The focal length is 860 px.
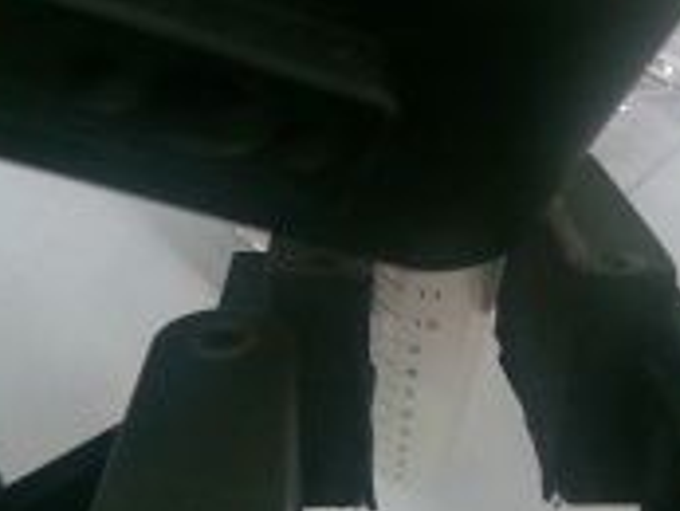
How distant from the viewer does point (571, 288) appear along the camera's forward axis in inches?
3.56

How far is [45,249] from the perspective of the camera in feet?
0.838

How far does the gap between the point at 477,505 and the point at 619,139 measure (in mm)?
134

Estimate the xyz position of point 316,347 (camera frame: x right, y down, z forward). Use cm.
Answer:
(-0.2, 1.0, 9.3)

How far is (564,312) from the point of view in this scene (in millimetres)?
94

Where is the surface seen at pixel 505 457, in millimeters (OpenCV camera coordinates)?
(41, 50, 211)

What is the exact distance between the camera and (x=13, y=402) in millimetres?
224

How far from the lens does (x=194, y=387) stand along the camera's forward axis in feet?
0.261

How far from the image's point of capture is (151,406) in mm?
77

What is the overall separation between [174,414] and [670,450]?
0.053 meters

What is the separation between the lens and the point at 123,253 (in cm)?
25.4

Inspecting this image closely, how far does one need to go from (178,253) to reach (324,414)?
0.545 ft

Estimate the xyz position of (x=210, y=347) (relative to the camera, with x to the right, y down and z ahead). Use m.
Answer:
(-0.013, 0.009, 0.086)

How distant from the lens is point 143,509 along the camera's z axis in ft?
0.215

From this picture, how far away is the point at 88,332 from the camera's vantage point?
237 mm
